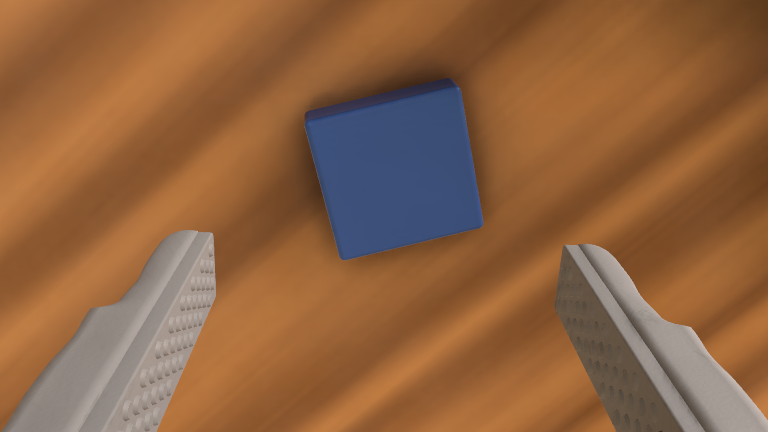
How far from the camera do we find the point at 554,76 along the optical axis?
0.256 metres

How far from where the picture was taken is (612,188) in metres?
0.276

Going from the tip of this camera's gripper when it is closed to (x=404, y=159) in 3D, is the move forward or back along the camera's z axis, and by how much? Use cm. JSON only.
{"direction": "forward", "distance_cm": 7.7}

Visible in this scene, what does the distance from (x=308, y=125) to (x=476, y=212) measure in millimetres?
68

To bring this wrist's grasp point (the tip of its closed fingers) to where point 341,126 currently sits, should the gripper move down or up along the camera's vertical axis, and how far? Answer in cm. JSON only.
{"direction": "up", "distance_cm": 4.3}

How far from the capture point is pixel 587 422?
32.0 centimetres

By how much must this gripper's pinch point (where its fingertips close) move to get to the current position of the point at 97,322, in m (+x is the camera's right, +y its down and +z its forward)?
(-0.050, 0.005, -0.046)

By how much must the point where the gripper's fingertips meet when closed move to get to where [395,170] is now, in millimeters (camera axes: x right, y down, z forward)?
(3, -29, 78)

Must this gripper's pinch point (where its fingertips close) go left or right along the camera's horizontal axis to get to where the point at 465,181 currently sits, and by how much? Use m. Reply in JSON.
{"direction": "right", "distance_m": 0.028}

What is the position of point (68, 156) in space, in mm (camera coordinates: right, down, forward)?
(-110, -21, 248)

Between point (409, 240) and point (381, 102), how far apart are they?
51 mm

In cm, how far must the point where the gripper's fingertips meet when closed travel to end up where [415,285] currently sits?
11.7

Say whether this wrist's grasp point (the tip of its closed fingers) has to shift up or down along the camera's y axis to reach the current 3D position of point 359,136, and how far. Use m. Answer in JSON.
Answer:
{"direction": "up", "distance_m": 0.040}

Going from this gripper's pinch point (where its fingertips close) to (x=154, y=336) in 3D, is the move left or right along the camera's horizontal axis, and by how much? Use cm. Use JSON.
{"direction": "left", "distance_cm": 4.0}

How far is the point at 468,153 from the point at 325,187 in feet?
0.167

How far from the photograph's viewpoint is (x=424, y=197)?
251 mm

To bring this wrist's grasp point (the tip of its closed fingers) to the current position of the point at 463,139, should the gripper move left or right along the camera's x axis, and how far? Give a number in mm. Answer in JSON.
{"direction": "right", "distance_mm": 26}

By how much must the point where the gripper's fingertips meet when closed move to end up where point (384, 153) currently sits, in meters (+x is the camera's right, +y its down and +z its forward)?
(-0.001, -0.034, 0.075)

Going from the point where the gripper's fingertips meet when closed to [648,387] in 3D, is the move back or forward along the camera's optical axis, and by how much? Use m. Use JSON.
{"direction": "back", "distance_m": 0.053}

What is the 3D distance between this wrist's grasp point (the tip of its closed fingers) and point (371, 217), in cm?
8.5
